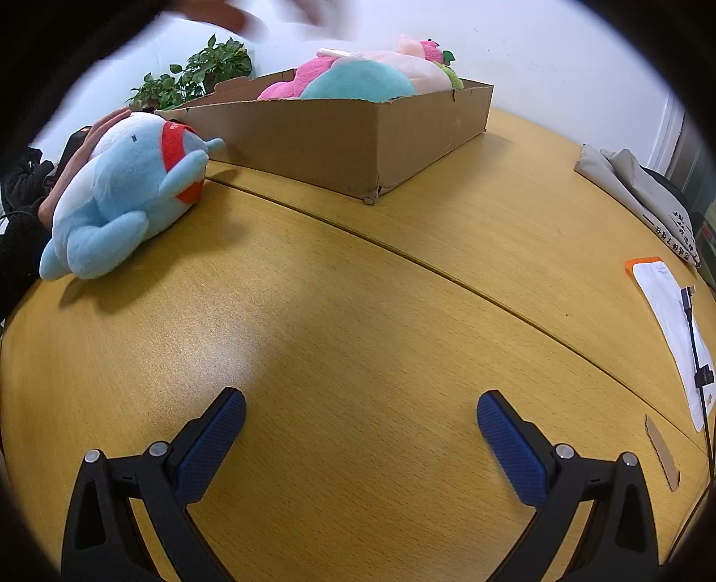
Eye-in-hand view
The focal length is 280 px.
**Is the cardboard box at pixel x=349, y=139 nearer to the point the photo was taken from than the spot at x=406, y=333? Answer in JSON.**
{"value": false}

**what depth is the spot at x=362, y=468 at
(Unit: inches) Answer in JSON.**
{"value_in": 3.8}

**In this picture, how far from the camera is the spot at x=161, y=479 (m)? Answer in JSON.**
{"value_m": 0.048}

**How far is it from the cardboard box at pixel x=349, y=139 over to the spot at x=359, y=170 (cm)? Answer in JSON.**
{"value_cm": 2.5}

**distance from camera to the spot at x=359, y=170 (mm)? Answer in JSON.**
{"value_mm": 179}

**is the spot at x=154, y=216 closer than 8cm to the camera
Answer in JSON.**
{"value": false}

